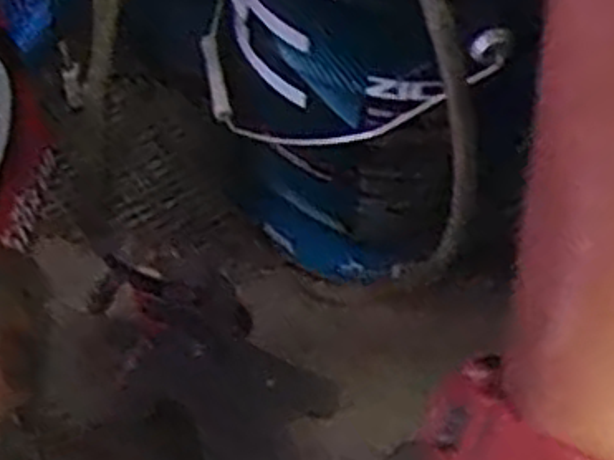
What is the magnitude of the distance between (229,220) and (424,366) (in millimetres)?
234

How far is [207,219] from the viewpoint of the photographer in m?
0.995

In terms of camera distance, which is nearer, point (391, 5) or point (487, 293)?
point (391, 5)

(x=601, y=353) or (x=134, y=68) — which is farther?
(x=134, y=68)

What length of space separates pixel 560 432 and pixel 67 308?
2.367ft

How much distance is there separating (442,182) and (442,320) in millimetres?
174

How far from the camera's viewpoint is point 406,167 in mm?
809

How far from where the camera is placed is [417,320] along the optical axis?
0.933m

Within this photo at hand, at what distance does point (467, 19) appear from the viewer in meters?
0.683

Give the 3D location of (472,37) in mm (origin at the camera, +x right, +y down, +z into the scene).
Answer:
(110, -128, 696)

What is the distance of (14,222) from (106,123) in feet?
0.492

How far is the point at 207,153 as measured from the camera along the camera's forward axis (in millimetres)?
1027

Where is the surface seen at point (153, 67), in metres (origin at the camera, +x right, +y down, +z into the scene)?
(-0.155, -0.164, 1.034)

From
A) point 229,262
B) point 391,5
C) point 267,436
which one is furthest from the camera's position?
point 229,262

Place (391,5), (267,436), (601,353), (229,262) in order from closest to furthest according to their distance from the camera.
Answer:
1. (601,353)
2. (391,5)
3. (267,436)
4. (229,262)

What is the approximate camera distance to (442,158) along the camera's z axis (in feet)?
2.569

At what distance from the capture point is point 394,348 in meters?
0.920

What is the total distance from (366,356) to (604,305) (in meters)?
0.616

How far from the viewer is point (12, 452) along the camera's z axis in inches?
32.56

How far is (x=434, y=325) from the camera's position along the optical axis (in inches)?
36.69

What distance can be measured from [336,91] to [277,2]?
0.077m

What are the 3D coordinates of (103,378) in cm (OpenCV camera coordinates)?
(-19.0, 13.8, 94.2)

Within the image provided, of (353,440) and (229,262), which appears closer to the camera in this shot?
(353,440)
